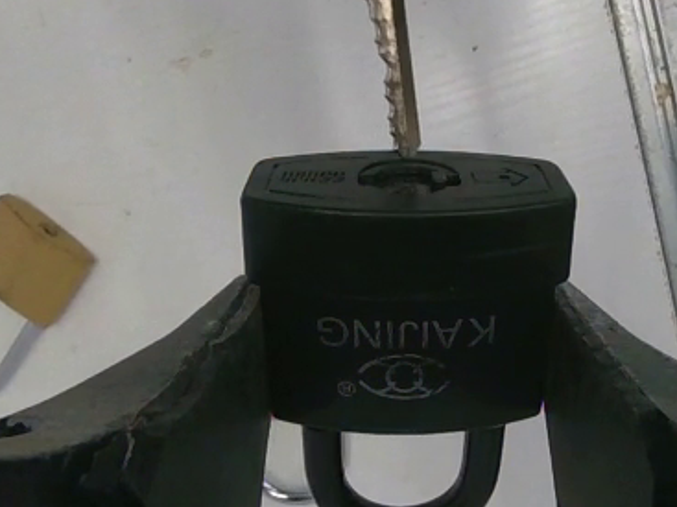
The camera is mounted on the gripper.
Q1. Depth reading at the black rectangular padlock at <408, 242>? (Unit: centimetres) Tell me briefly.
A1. The depth is 11.8 cm.

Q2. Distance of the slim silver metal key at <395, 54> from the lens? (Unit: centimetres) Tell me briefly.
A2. 12.5 cm.

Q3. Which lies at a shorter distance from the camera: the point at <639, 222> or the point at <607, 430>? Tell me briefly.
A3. Going with the point at <607, 430>.

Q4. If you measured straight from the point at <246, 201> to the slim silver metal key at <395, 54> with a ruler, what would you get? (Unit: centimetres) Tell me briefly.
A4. Roughly 3.7 cm in a straight line.

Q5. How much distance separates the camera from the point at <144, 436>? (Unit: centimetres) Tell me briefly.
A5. Looks like 7.7 cm.

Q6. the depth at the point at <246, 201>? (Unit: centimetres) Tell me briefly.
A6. The camera is 12.4 cm from the point at <246, 201>.

